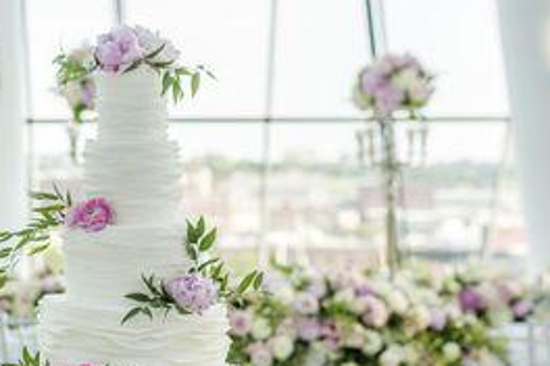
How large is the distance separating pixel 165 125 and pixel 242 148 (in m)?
7.00

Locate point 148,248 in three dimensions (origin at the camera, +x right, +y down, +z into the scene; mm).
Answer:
(-233, 121, 1959)

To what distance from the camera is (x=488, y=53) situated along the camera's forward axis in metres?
9.45

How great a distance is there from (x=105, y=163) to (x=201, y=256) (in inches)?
10.1

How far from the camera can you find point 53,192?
2044 millimetres

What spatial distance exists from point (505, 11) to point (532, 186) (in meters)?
1.18

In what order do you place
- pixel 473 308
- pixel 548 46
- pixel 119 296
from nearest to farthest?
pixel 119 296 → pixel 473 308 → pixel 548 46

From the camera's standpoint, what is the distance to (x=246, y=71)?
9102 millimetres

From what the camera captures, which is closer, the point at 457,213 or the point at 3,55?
the point at 3,55

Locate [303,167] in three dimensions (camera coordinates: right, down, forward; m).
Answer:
(0.23, -0.13, 9.18)

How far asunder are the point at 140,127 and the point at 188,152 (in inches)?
274

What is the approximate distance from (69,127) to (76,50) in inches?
91.0

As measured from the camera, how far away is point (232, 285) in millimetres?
2032

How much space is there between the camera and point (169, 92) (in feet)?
6.78

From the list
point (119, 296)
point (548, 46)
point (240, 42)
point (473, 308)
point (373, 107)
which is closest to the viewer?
point (119, 296)

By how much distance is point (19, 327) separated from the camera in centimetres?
450

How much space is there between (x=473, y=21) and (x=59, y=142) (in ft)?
12.2

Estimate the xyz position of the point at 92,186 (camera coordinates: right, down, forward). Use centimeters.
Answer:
(-35, 1, 202)

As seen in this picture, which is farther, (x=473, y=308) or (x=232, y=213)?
(x=232, y=213)

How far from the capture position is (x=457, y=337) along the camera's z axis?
457 cm

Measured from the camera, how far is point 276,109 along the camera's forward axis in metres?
9.04

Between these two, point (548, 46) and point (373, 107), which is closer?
point (373, 107)

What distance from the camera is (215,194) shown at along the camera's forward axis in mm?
9179
